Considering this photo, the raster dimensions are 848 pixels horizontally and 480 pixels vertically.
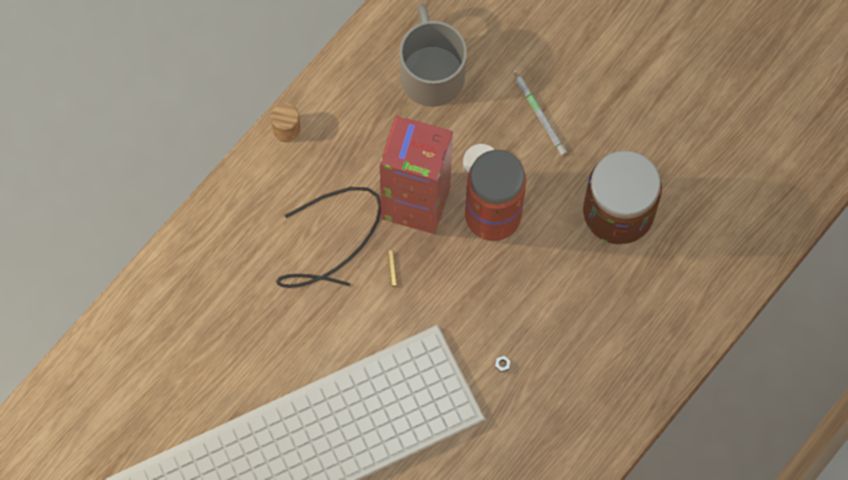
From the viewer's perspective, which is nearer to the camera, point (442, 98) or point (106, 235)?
point (442, 98)

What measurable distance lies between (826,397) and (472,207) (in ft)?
3.093

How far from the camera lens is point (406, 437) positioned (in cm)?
297.7

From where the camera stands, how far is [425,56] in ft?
10.297

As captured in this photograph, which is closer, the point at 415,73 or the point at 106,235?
the point at 415,73

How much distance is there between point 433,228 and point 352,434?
27.1 centimetres

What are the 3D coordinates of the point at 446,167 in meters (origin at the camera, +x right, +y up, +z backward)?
(0.026, 0.085, -2.947)

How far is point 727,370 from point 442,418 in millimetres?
851

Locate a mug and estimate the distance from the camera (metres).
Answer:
(432, 62), 3.136 metres

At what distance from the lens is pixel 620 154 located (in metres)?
2.989

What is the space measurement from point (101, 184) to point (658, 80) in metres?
1.033

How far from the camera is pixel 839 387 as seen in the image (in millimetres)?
3718

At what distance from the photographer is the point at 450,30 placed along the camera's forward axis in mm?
3074

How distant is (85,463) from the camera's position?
2.982 m

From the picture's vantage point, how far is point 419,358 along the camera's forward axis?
3007mm

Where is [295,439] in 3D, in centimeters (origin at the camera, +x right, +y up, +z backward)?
(-15.1, -23.5, -297.6)

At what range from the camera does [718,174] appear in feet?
10.164
